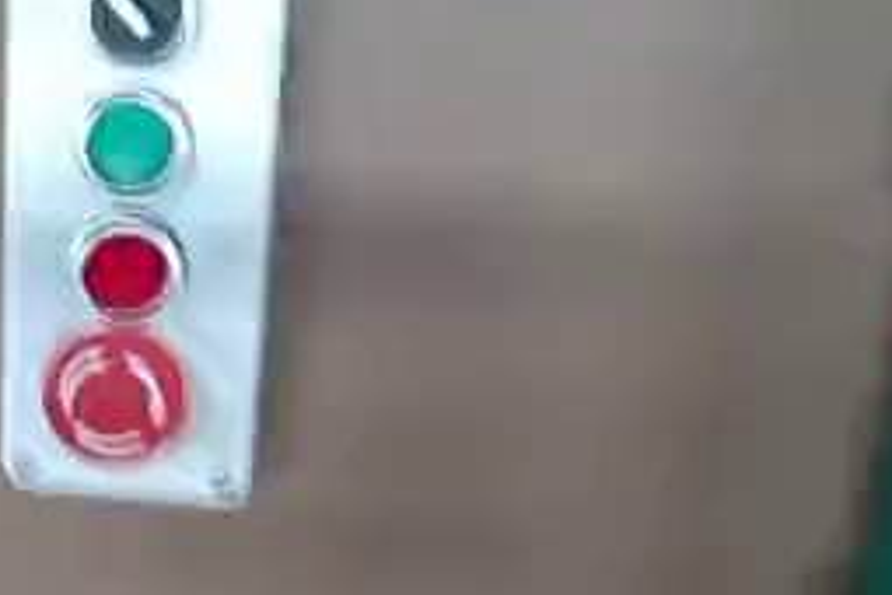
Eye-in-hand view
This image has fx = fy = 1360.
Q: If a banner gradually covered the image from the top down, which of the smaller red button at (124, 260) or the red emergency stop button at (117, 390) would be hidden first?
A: The smaller red button
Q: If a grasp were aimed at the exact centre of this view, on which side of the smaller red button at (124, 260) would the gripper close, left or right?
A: Right
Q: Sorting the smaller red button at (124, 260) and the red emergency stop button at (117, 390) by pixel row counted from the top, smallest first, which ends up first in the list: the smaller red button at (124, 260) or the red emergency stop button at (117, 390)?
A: The smaller red button
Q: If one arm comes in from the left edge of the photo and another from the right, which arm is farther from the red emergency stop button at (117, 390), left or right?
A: Right
